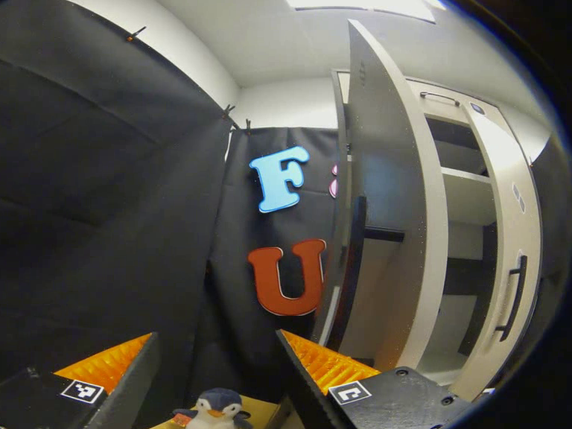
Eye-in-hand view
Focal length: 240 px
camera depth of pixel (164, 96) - 69.7 centimetres.
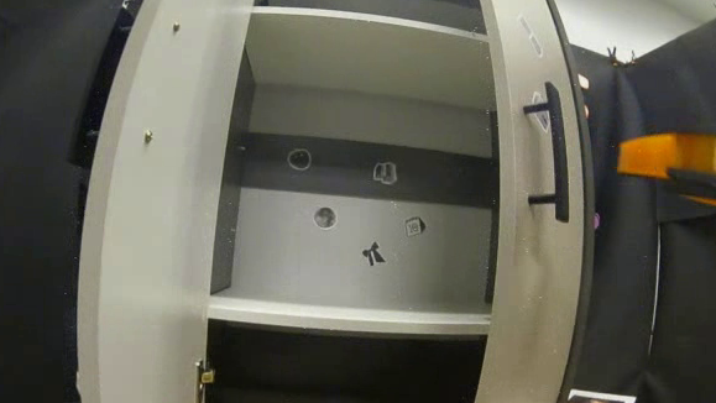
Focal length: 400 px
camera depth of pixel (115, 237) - 17.0 centimetres.
